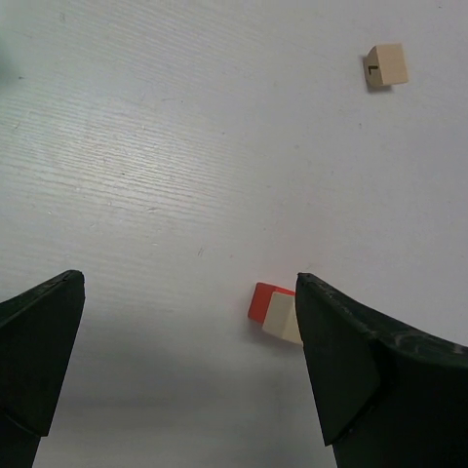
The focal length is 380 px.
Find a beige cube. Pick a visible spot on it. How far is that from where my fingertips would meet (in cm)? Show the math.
Where the fingertips would meet: at (187, 280), depth ≈ 14.9 cm
Beige cube: at (385, 62), depth ≈ 32.9 cm
Ahead = object depth - fingertip depth = 32.9 - 14.9 = 18.0 cm
Right of the fingertips ≈ 16.5 cm
Down from the fingertips ≈ -16.9 cm
Distance = √(ahead² + right² + down²) = √(18.0² + 16.5² + (-16.9)²) = 29.7 cm
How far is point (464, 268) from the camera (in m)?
0.39
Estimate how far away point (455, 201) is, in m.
0.38
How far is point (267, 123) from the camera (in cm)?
31.3
